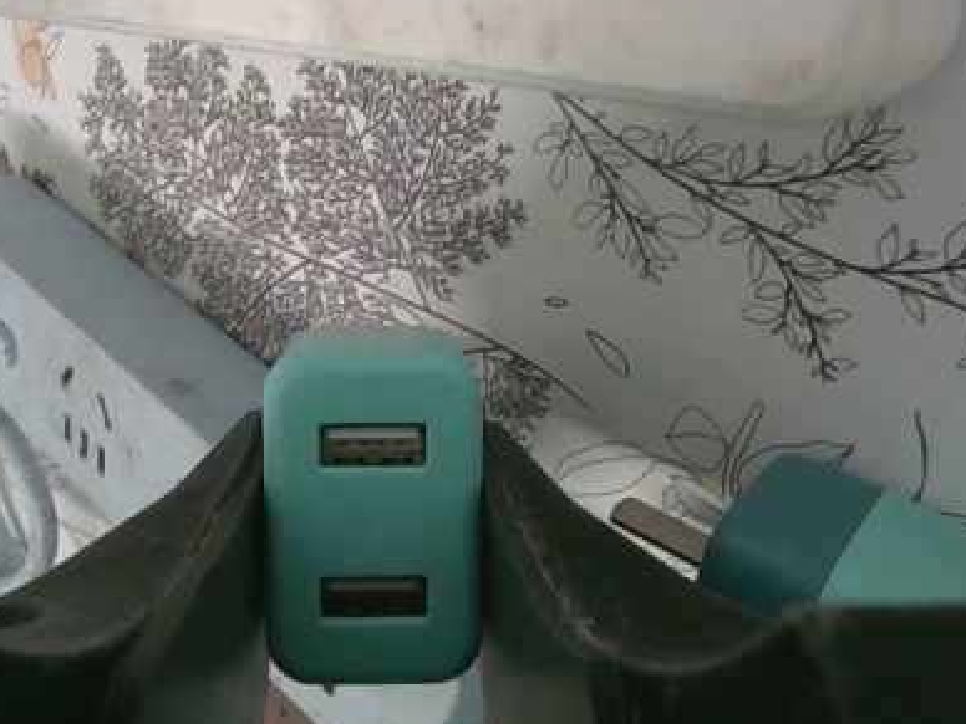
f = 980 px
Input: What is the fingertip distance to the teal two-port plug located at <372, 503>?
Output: Approximately 3.5 centimeters
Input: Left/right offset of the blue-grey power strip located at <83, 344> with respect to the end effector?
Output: 6.0 centimeters to the left
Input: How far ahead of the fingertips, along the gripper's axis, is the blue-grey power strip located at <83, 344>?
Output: Approximately 4.2 centimeters
